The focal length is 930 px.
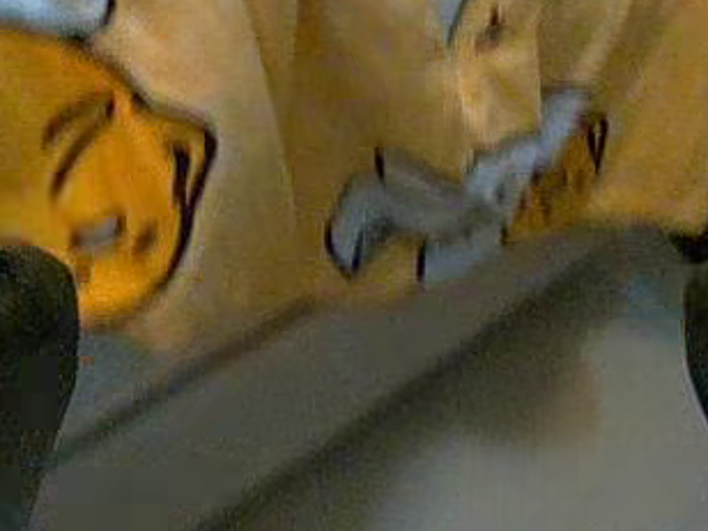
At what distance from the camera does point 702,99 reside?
0.73 meters

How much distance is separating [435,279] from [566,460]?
0.34 metres

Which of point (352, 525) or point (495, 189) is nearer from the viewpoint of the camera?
point (495, 189)

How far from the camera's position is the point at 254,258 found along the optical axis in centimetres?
43.4

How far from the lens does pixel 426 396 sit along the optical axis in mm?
915

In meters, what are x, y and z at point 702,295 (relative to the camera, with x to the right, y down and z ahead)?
(0.038, 0.003, 0.104)

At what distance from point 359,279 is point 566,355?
420 millimetres

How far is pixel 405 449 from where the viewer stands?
0.88m

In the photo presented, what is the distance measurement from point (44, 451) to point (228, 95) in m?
0.30

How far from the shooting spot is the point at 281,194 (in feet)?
1.43

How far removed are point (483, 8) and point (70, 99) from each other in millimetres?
249

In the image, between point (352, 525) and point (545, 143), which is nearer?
point (545, 143)

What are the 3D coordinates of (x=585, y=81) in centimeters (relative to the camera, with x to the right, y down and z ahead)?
(15.8, -12.6, 64.1)

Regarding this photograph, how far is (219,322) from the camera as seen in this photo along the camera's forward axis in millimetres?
427

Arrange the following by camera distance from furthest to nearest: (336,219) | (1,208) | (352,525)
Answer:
1. (352,525)
2. (336,219)
3. (1,208)

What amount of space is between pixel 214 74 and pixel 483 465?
23.49 inches

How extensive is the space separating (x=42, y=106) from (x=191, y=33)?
0.230 feet

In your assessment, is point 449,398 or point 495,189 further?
point 449,398

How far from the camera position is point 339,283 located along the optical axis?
0.59 metres

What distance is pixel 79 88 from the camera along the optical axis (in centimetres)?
37.9

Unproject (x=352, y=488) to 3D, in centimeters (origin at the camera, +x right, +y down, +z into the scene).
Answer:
(-0.2, 20.0, 85.9)

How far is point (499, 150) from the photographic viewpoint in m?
0.55

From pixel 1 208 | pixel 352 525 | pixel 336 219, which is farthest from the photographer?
pixel 352 525
